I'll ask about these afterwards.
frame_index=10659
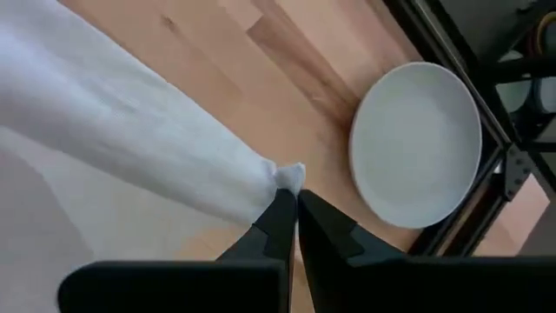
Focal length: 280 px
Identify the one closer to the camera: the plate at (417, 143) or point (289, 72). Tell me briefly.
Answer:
Point (289, 72) is nearer the lens.
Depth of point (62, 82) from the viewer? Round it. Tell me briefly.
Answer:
Estimated at 22 centimetres.
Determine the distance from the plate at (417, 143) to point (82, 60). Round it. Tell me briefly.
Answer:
The distance is about 37 centimetres.
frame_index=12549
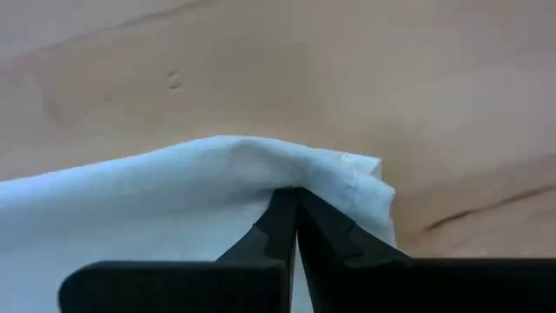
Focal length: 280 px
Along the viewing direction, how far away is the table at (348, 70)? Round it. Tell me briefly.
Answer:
Depth: 9 centimetres.
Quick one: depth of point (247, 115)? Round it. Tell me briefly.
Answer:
Estimated at 9 centimetres.
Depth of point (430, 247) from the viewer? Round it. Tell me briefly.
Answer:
I'd estimate 11 centimetres.
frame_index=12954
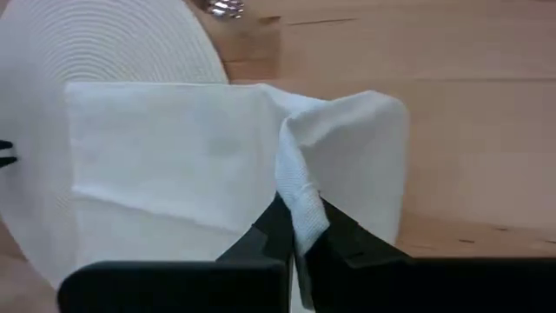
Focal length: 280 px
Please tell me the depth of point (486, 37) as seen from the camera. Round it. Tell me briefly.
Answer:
Approximately 17 centimetres.
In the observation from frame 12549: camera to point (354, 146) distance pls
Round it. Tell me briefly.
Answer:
That's 9 centimetres.
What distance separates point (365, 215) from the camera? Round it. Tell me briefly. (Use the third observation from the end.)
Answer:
Its depth is about 35 centimetres.
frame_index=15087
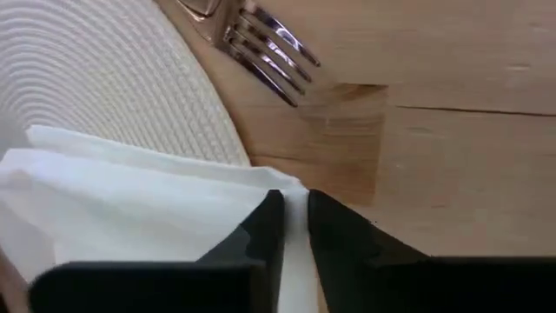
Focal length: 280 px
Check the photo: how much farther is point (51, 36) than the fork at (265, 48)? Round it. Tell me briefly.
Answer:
It's 6 centimetres deeper.
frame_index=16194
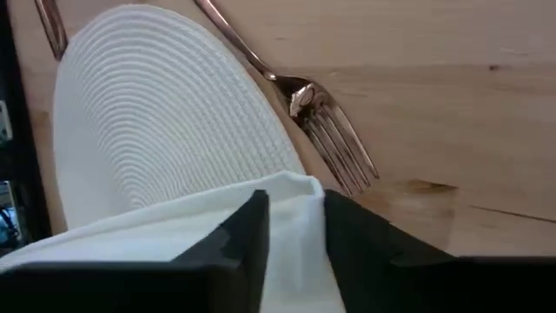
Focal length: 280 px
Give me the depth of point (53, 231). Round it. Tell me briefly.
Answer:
41 centimetres, roughly.
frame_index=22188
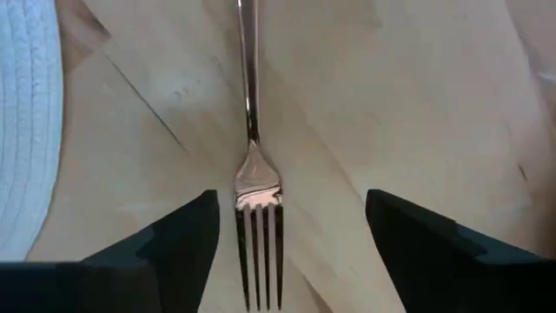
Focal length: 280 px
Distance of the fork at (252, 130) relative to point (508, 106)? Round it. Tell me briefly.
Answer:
Approximately 12 centimetres.
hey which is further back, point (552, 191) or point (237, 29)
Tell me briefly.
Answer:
Point (552, 191) is further away.
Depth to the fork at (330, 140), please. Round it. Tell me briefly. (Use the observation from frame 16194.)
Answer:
Approximately 14 centimetres.
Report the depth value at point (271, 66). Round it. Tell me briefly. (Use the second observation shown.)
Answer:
Estimated at 9 centimetres.
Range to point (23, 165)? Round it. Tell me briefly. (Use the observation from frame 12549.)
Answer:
Point (23, 165) sits about 9 centimetres away.
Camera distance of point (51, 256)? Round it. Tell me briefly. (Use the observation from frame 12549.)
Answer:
About 10 centimetres.
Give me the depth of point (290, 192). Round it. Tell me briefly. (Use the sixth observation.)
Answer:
It's 13 centimetres away.
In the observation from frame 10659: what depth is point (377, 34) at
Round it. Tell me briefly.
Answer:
It's roughly 33 centimetres from the lens.
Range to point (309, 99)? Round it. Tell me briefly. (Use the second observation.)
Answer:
Roughly 9 centimetres from the viewpoint.
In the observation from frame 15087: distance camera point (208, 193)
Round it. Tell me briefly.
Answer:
I'd estimate 14 centimetres.
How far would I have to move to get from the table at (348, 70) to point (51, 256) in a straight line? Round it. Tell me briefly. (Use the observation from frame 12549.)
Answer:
Roughly 12 centimetres.
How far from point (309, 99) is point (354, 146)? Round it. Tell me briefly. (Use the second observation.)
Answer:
Roughly 2 centimetres in a straight line.
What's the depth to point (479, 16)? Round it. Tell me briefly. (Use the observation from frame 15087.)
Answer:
About 8 centimetres from the camera.
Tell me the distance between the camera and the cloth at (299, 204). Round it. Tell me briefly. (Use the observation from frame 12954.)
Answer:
Roughly 9 centimetres from the viewpoint.
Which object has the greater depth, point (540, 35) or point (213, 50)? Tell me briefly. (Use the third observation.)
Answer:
That would be point (213, 50).
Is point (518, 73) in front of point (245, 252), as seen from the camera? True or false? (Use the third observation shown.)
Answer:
false
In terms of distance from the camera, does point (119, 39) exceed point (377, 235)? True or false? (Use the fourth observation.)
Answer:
true
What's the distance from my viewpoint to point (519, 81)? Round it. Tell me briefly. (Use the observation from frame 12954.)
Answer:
The camera is 16 centimetres from point (519, 81).
